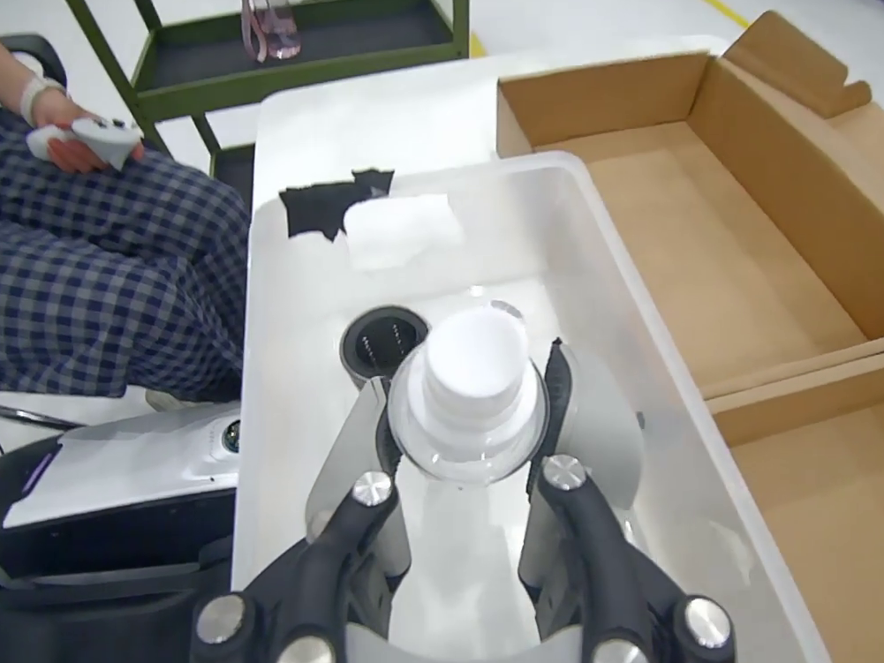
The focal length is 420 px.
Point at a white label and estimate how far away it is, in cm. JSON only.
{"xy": [401, 231], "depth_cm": 26.6}
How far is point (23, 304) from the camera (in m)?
0.41
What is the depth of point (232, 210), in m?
0.56
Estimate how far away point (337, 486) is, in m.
0.09
